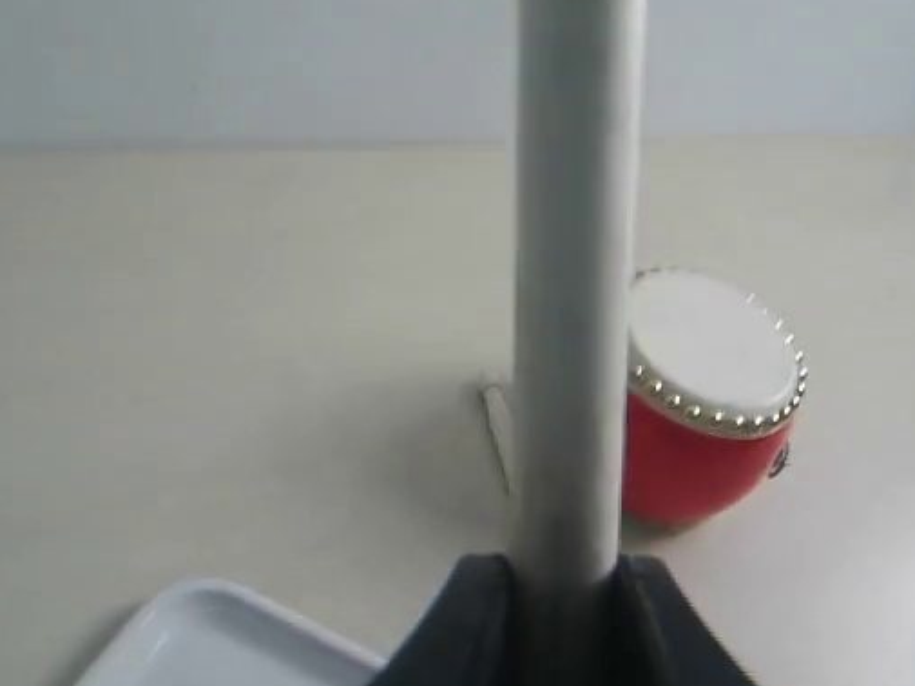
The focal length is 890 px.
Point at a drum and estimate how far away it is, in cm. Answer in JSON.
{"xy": [718, 373], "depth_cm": 47.0}
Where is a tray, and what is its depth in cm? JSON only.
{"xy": [214, 681], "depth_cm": 39.3}
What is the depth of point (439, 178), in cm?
69.3
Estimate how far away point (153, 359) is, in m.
0.50
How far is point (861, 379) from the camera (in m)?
0.68
